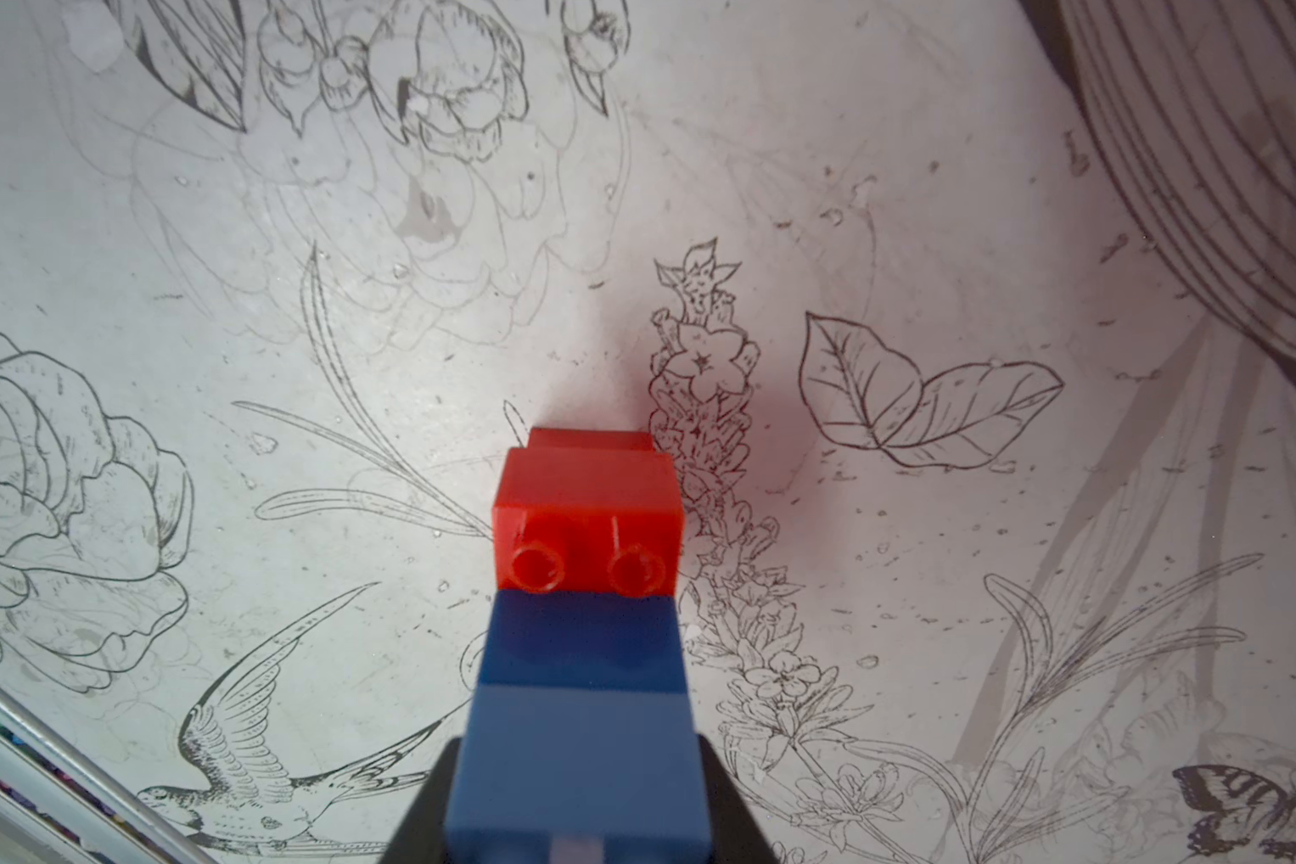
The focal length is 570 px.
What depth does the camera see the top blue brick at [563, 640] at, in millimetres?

Roughly 91 millimetres.

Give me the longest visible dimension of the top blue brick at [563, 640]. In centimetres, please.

Roughly 3.0 centimetres.

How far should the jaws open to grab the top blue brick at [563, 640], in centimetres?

Roughly 1.6 centimetres.

